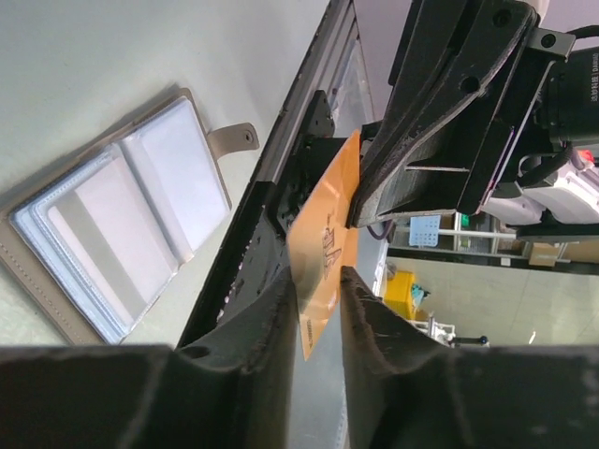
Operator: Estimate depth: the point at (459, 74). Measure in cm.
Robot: 17.4 cm
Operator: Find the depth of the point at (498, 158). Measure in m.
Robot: 0.196 m
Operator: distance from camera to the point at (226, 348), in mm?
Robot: 74 mm
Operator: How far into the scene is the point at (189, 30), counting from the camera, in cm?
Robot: 28.9 cm
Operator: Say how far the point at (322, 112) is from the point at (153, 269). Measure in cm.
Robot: 32.5 cm
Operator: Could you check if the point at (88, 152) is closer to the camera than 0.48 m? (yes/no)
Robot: yes
